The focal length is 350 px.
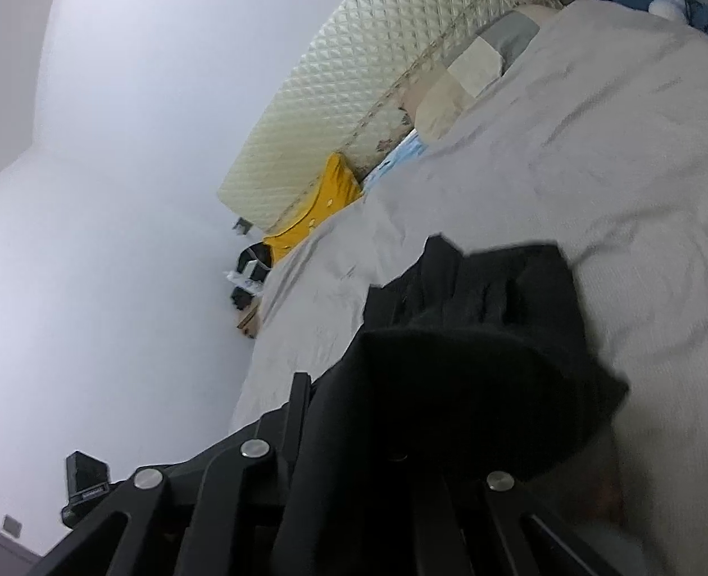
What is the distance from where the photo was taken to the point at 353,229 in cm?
110.1

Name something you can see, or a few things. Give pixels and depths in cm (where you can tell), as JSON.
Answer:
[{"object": "grey bedsheet", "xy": [634, 178]}, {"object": "black garment", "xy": [483, 318]}, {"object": "white wall", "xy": [73, 178], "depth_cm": 159.7}]

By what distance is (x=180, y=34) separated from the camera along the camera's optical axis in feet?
3.479

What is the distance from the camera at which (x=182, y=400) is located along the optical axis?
154.1 cm

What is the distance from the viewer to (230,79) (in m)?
1.236

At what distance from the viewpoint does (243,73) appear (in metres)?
1.213

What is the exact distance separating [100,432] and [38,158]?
1830 mm

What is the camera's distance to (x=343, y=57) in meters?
1.077

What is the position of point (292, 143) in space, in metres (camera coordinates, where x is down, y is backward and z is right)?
(-0.625, -1.380, -0.254)

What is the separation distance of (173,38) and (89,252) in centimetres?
124.4

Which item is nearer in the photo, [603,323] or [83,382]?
[603,323]

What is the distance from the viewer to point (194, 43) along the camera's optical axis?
109.7 centimetres

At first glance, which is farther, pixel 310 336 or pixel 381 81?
pixel 381 81

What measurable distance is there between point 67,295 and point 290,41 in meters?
1.634

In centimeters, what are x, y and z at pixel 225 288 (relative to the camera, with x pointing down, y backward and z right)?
(-0.1, -201.6, -78.8)

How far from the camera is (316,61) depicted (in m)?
1.104

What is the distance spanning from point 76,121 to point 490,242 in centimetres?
218.2

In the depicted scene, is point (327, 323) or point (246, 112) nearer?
point (327, 323)
